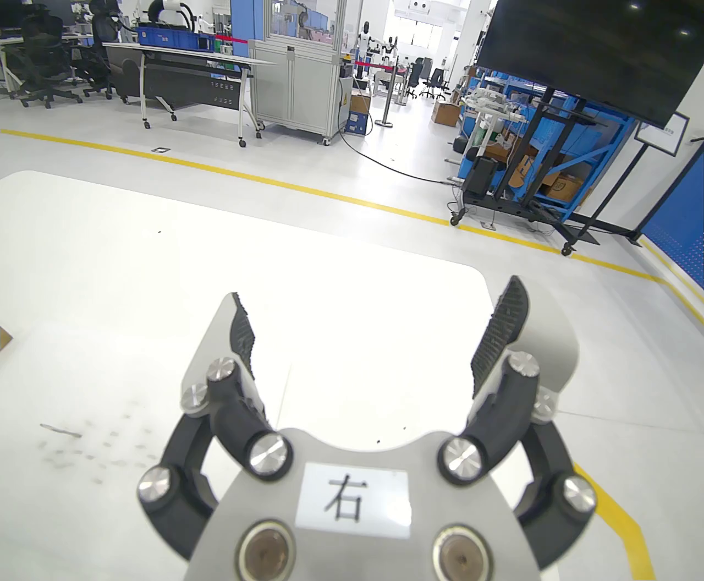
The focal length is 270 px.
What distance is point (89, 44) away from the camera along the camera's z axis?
110.92 inches

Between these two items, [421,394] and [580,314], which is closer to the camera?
[421,394]

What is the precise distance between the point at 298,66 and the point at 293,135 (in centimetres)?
66.4

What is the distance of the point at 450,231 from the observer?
200.7cm

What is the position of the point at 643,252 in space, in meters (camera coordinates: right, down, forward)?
(2.665, -0.224, 2.286)

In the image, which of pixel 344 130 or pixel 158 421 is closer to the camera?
pixel 158 421

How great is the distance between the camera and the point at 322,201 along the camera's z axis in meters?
2.043

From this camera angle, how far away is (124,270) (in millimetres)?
356

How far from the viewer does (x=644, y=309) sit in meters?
1.650

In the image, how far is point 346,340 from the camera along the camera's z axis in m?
0.343

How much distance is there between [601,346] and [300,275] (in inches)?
67.76

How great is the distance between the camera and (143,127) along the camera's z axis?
2.544 meters

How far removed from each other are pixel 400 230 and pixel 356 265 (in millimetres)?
1535

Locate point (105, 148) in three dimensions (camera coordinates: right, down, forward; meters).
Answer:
(-2.164, -1.109, 2.100)

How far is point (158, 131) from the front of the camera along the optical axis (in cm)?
252.0

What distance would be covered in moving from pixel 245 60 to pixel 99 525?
3184mm

